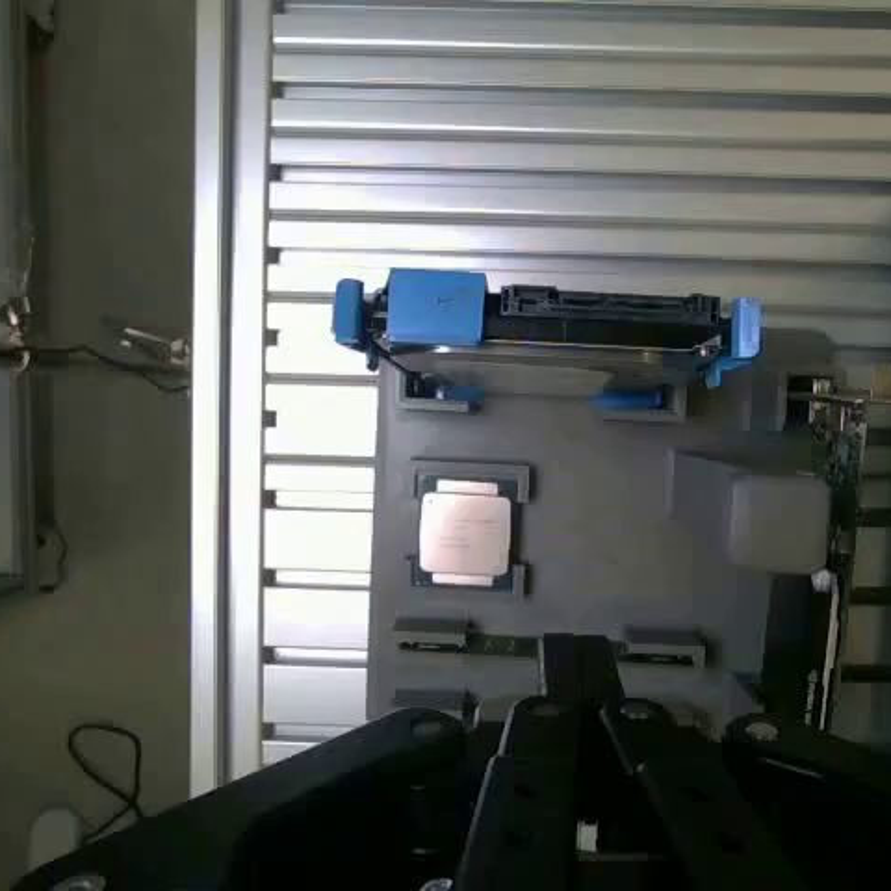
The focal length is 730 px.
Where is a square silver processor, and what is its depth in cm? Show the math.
Pixel: (463, 528)
Edge pixels: (463, 585), (467, 494)
Size in pixels = √((467 − 463)² + (585 − 494)²) = 91 px
Actual size ≈ 4.3 cm
Distance = focal length × actual size / size in pixels = 730 × 4.3 / 91 = 34.5 cm
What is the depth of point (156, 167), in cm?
119.3
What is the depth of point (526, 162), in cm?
35.5
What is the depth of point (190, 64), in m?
1.186
